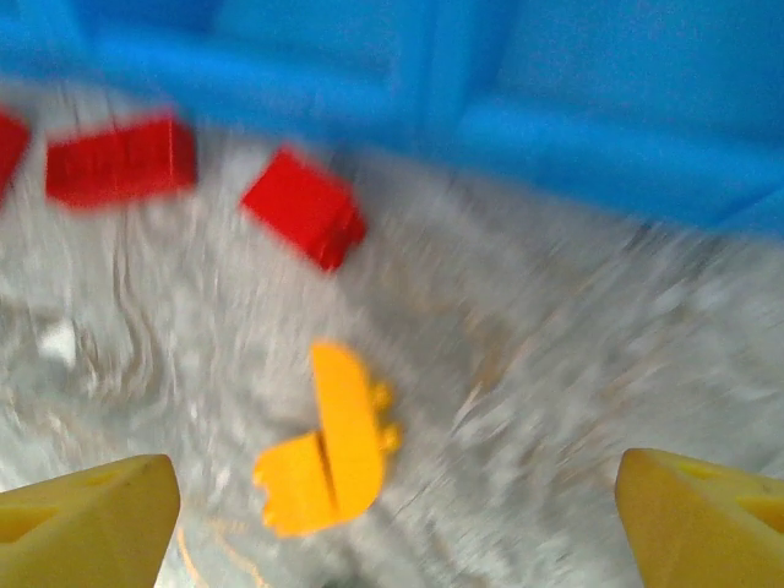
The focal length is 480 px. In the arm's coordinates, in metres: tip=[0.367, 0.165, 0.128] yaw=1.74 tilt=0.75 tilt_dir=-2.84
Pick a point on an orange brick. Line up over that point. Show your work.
Orange brick: pixel (331, 447)
Going straight down, the gripper lands at: (431, 458)
Error right in the image ≈ -0.034 m
Error up in the image ≈ 0.006 m
Image right, in the arm's axes = (cos(yaw), sin(yaw)) = (cos(1.74), sin(1.74)) = (-0.168, 0.986)
Image up, in the arm's axes = (-sin(yaw), cos(yaw)) = (-0.986, -0.168)
Move = error right × image right + error up × image up = -0.034 × (-0.168, 0.986) + 0.006 × (-0.986, -0.168) = (0.000, -0.035) m
Goal = tip + move = (0.367, 0.165) + (0.000, -0.035) = (0.367, 0.130) m
Distance to move = √(0.000² + (-0.035)²) = 0.035 m
Already lined up (within 0.02 m)? 0.035 ≥ 0.02, so no
